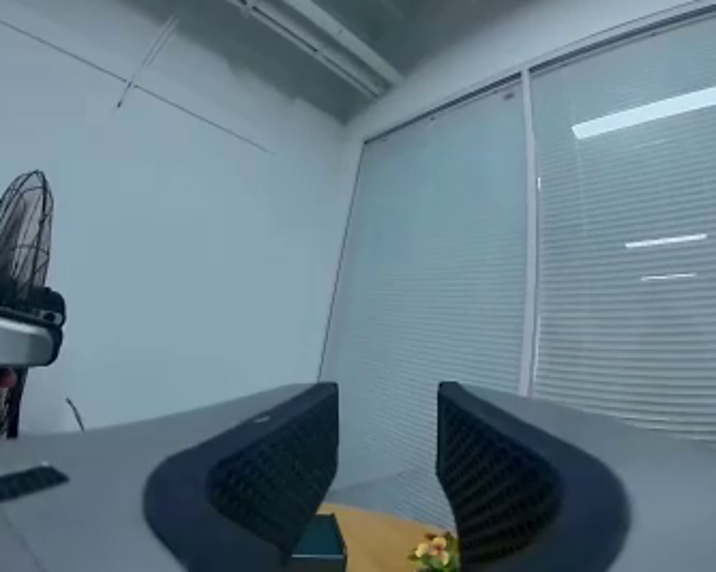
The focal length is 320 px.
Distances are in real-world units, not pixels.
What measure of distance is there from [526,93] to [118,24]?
7.319ft

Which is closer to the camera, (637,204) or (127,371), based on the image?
(637,204)

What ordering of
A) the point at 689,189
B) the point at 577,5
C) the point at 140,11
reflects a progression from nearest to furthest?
the point at 689,189, the point at 577,5, the point at 140,11

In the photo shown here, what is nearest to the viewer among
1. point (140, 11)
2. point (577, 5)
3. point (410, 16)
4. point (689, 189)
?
point (689, 189)

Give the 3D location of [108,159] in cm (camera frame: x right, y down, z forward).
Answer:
(-125.9, -56.7, 132.3)

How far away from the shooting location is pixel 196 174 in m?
1.59

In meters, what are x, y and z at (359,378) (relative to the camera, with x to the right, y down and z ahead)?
(0.002, 0.439, 1.544)

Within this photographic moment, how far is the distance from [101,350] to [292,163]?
1.47 meters

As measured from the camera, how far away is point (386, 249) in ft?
5.20

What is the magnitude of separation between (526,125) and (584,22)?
1.891ft

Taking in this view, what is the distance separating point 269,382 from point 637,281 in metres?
1.72

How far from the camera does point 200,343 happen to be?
1.58 metres

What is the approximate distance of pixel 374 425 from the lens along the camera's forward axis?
4.611ft

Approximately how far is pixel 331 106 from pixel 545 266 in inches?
76.30

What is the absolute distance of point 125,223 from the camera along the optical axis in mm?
1389

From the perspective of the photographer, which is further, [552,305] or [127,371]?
[127,371]

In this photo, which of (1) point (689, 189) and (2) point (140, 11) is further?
(2) point (140, 11)

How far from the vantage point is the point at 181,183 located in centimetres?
154.8

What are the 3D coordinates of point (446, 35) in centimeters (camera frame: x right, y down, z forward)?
(52.6, -151.6, 154.3)

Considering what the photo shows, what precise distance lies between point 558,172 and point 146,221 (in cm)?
183.0

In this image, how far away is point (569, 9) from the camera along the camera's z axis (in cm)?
93.7

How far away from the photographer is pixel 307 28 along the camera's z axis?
4.911ft

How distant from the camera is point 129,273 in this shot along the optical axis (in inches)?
55.07
